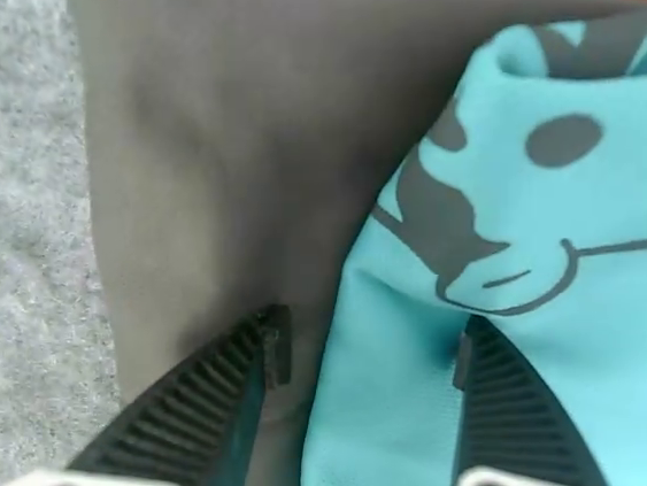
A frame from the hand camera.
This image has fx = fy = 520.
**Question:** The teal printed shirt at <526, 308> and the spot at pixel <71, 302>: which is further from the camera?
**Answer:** I'd go with the spot at pixel <71, 302>.

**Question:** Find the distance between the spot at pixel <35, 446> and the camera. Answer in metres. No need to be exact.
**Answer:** About 0.20 metres.

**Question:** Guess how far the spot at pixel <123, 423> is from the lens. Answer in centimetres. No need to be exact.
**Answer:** That's 9 centimetres.

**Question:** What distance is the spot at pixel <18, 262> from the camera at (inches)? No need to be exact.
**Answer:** It's about 7 inches away.

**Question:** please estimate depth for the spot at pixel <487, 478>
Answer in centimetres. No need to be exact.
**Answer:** About 8 centimetres from the camera.

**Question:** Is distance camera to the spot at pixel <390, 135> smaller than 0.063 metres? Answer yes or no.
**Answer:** No

